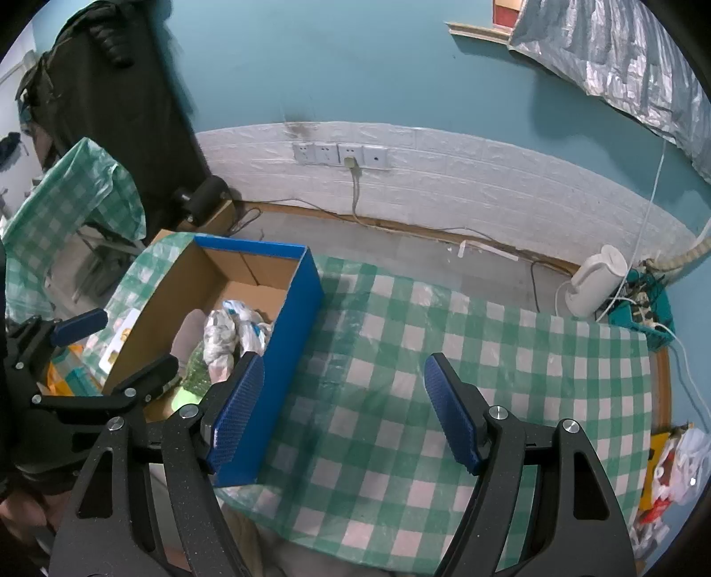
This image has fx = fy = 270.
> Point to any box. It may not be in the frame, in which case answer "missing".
(293,329)
